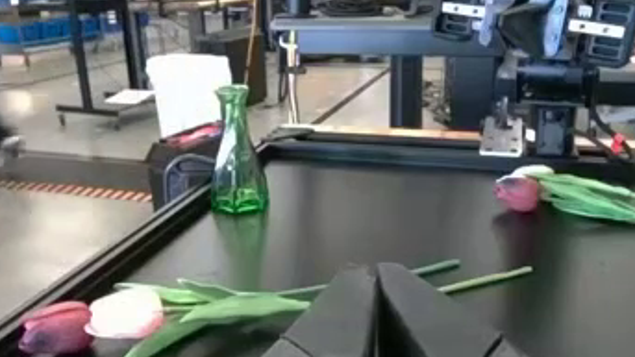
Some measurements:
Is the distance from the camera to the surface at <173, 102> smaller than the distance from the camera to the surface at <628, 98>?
No
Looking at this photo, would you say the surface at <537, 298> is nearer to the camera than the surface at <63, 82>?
Yes
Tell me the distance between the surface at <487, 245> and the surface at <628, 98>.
Approximately 0.631 meters
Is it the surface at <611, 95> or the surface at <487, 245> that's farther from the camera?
The surface at <611, 95>
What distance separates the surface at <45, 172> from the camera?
Approximately 3.339 meters
